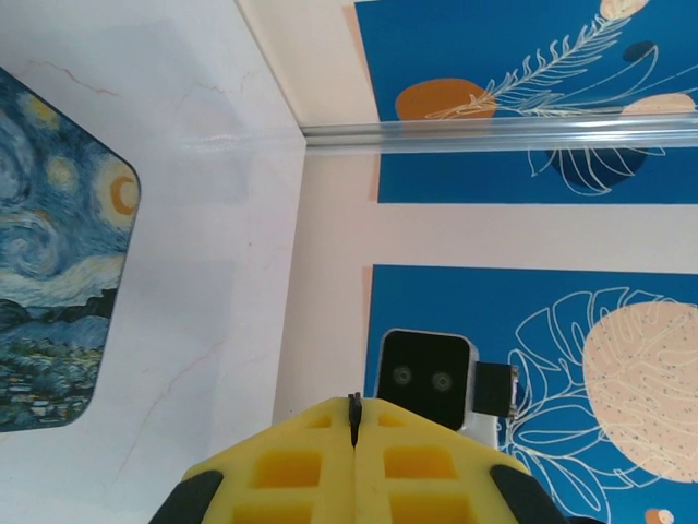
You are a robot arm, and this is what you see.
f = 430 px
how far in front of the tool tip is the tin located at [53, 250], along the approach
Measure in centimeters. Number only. 9.2
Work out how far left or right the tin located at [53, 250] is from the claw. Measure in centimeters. 12.6 to the left
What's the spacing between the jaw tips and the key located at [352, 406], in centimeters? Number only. 1.1
